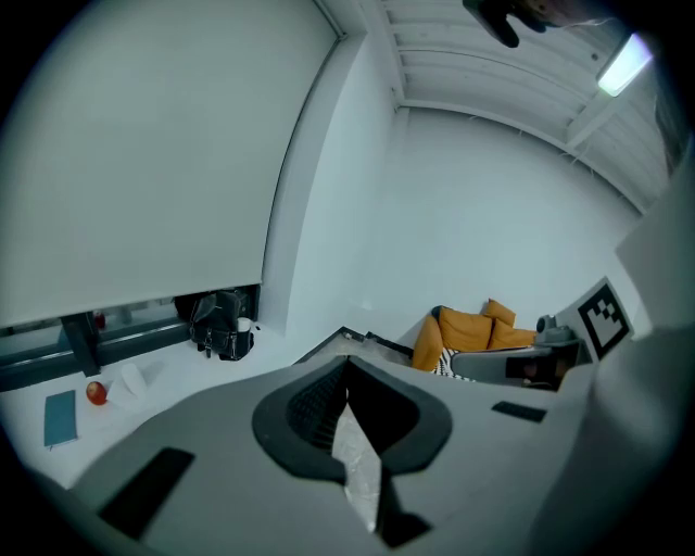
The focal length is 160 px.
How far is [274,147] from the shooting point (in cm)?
64.5

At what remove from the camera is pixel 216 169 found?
0.462m

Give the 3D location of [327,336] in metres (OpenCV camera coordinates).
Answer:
(-0.188, 0.552, 1.496)

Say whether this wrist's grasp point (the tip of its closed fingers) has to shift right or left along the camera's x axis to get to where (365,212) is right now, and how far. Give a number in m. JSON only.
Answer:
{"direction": "right", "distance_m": 0.149}

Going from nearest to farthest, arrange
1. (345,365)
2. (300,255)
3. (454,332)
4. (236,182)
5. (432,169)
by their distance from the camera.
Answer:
(345,365)
(236,182)
(300,255)
(454,332)
(432,169)

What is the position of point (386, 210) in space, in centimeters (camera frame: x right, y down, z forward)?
(39.5, -69.3, 157.4)

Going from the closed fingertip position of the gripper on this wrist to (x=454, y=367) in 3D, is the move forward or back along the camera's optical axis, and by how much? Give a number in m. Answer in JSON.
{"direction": "forward", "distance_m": 0.038}

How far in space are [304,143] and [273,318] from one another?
3.247ft

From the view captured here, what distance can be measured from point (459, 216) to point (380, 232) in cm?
79.7

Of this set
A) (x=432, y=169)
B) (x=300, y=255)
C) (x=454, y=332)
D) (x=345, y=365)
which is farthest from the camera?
(x=432, y=169)

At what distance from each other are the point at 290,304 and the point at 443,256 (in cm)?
139.9

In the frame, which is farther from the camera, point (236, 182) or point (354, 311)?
point (354, 311)

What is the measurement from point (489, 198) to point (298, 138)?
1700 millimetres

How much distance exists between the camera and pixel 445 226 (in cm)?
138.7

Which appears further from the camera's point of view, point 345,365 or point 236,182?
point 236,182

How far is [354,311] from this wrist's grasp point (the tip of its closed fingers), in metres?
1.707

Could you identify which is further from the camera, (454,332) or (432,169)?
(432,169)

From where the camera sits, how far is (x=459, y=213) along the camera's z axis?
1322 mm

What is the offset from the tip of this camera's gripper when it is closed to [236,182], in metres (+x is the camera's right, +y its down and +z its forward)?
(-0.479, -0.458, 0.450)

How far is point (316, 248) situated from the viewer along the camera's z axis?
0.912m

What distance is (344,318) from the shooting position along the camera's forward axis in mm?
1782

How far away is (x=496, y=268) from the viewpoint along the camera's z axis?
124.2cm

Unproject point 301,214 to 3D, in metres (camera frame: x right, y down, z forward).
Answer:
(-0.223, -0.309, 0.751)

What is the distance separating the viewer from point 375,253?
1666 mm

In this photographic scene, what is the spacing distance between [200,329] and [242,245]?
427mm

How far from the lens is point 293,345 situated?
1.003 metres

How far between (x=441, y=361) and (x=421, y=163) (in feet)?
5.926
